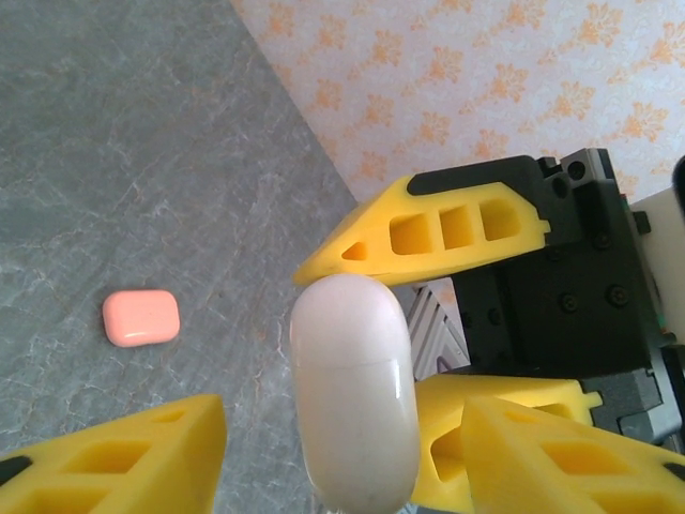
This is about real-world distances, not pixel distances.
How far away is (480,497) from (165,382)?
323 mm

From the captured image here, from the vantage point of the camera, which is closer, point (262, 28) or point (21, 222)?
point (21, 222)

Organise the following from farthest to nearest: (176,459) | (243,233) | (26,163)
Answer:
(243,233) > (26,163) > (176,459)

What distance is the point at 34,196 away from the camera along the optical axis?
0.325 m

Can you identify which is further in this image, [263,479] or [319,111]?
[319,111]

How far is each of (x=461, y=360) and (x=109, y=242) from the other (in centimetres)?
64.6

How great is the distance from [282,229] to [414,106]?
12.23 inches

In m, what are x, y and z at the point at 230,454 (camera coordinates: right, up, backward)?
(-0.094, -0.173, -0.368)

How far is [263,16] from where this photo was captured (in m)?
0.696

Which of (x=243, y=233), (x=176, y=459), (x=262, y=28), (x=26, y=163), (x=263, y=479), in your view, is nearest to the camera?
(x=176, y=459)

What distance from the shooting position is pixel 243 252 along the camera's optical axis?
47.2 cm

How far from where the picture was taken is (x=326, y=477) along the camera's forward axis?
3.19 inches

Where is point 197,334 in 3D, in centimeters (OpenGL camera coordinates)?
(-12.9, -7.1, -38.8)

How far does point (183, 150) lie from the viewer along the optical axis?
461mm

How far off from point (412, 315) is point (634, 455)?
2.168 feet

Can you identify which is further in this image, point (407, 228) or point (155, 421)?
point (407, 228)

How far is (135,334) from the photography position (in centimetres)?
32.6

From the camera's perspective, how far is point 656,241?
0.447 ft

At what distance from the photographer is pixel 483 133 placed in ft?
2.124

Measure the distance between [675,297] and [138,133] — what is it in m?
0.446

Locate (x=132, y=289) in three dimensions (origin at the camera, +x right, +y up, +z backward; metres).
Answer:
(-0.175, -0.027, -0.356)

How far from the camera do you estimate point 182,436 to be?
0.071 meters

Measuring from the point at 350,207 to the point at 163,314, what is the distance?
404 millimetres
